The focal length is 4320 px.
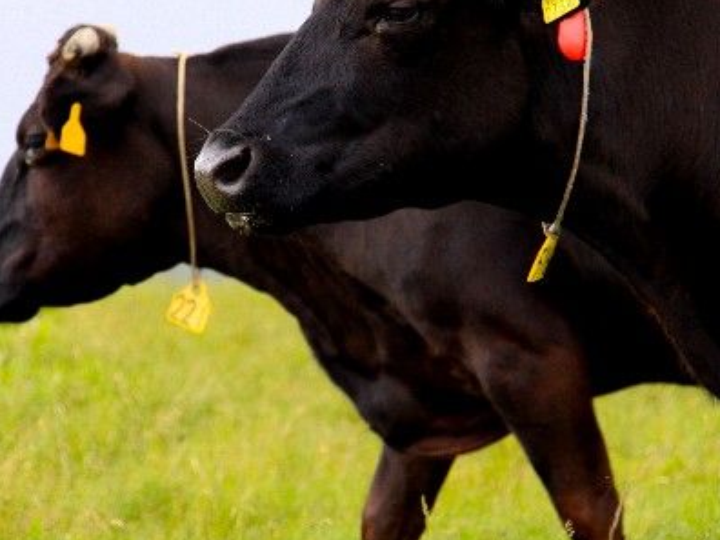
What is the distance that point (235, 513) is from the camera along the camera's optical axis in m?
19.3

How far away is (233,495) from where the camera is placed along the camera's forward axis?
19882 mm

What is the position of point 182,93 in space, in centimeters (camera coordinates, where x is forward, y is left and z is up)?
(1790, 74, 73)

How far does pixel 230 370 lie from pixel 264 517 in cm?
663

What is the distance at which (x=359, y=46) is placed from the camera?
1283 centimetres

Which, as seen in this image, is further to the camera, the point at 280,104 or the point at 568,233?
the point at 568,233

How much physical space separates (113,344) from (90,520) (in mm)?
6968

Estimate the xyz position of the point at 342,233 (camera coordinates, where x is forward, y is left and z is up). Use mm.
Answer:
(17062, 68, 144)

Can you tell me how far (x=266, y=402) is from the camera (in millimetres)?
24708

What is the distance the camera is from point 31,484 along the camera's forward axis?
19.5m

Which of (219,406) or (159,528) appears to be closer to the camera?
(159,528)

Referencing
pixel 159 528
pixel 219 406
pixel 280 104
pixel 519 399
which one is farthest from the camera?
pixel 219 406

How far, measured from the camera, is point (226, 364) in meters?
26.4

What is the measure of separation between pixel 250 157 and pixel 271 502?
730 centimetres

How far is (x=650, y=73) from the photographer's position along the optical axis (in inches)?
517

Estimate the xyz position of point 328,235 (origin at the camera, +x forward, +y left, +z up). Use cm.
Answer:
(1716, 13, 14)

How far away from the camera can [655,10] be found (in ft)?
43.2

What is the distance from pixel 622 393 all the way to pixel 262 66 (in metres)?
8.26

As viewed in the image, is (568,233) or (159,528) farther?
(159,528)

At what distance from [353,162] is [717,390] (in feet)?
5.25

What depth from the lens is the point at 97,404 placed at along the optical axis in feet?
76.2

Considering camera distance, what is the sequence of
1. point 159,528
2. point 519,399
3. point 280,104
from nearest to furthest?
point 280,104 → point 519,399 → point 159,528

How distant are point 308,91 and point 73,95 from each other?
515 cm
